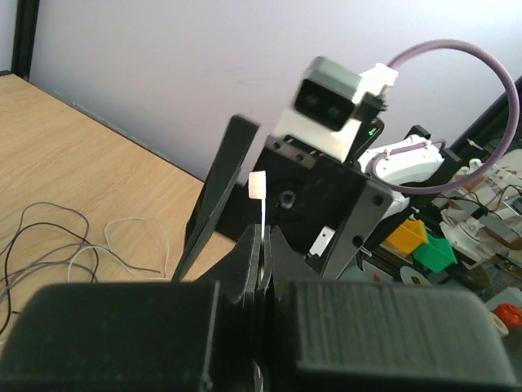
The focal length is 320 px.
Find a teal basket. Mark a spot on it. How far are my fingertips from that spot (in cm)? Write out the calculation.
Where the fingertips would meet: at (247, 235), depth ~ 15.0 cm
Teal basket: at (435, 253), depth ~ 108.2 cm
Ahead = object depth - fingertip depth = 108.2 - 15.0 = 93.2 cm
Right of the fingertips ~ 60.2 cm
Down from the fingertips ~ 17.5 cm
Distance = sqrt(ahead**2 + right**2 + down**2) = sqrt(93.2**2 + 60.2**2 + 17.5**2) = 112.3 cm
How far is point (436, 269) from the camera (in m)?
1.10
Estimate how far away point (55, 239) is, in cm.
50.4
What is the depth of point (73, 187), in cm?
59.7
